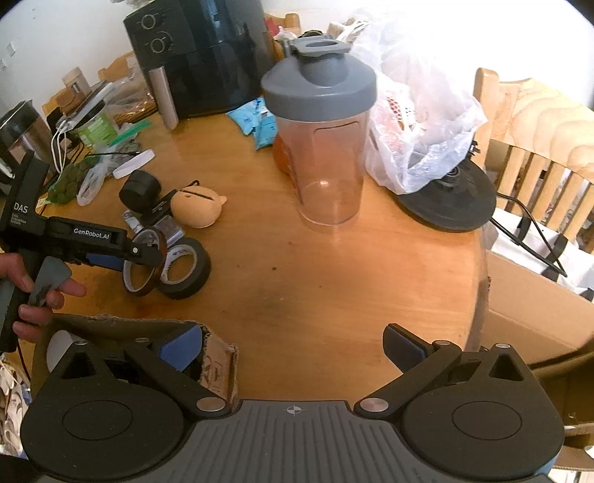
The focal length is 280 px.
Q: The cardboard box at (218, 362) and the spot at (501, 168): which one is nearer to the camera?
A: the cardboard box at (218, 362)
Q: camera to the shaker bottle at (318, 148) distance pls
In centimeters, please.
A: 21.0cm
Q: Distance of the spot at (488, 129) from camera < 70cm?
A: yes
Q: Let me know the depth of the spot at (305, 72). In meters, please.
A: 0.158m
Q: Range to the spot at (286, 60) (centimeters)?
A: 17.7cm
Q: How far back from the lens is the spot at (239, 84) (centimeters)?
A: 45.7cm
